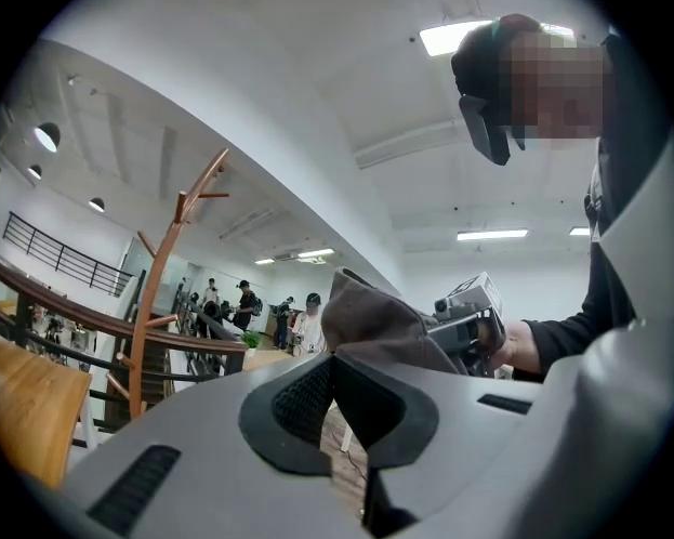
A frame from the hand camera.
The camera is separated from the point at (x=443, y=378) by 6.0 cm.
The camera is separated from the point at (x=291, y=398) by 6.3 cm.
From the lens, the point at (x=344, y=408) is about 8.7 cm away.
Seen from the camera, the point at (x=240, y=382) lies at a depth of 6.0 cm.
